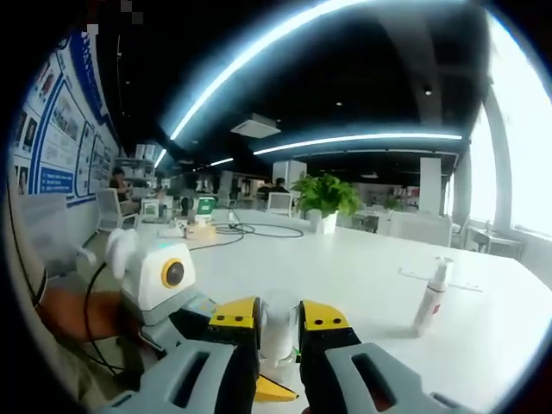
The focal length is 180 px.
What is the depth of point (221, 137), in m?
4.372
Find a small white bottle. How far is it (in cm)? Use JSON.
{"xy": [430, 292], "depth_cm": 17.4}
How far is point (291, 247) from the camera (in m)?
0.677
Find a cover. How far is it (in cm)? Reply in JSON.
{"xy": [278, 322], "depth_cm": 10.0}
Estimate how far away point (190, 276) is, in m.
0.155
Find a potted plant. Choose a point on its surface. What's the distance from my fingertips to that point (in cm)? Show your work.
Where the fingertips would meet: pixel (298, 288), depth ≈ 12.8 cm
Potted plant: pixel (325, 197), depth ≈ 86.3 cm
Ahead = object depth - fingertip depth = 86.3 - 12.8 = 73.5 cm
Right of the fingertips ≈ 19.2 cm
Down from the fingertips ≈ -13.4 cm
Straight-line distance = √(ahead² + right² + down²) = √(73.5² + 19.2² + (-13.4)²) = 77.1 cm
